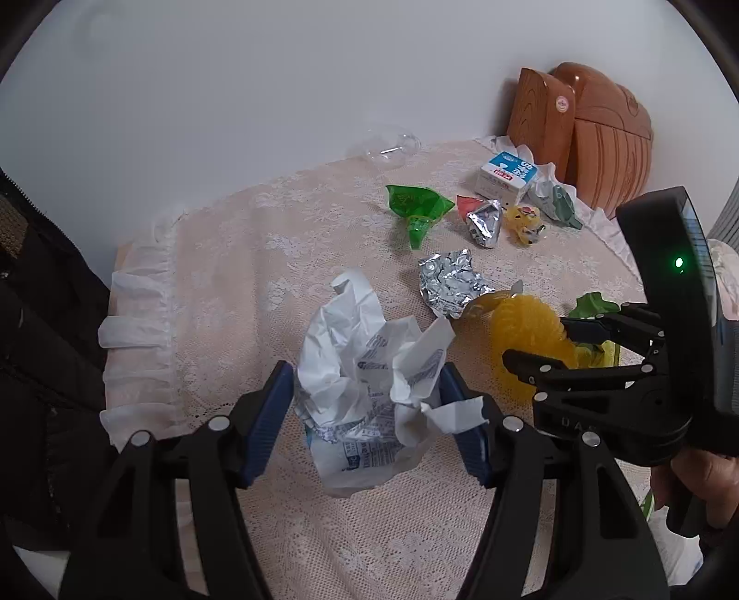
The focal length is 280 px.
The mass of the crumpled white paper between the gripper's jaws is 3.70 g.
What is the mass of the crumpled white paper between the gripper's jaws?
The mass of the crumpled white paper is 3.70 g.
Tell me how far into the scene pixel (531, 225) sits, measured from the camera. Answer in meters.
Close to 0.282 m.
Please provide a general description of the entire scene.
A black gripper holds a crumpled white paper item with blue printing above a table covered by a pale lace cloth with a ruffled edge. Crumpled foil, a green wrapper, a small blue and white box and other small items lie on the table, and a brown ridged object stands near a plain wall. At the right, a hand holds another black gripper device beside a yellow, rounded object.
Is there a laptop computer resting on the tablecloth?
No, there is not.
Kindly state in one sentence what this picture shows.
The picture shows black gripper devices over a lace-covered table scattered with wrappers, crumpled foil and other small items, with crumpled white paper between the nearest jaws.
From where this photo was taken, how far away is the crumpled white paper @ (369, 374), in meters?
Maybe 0.111 m.
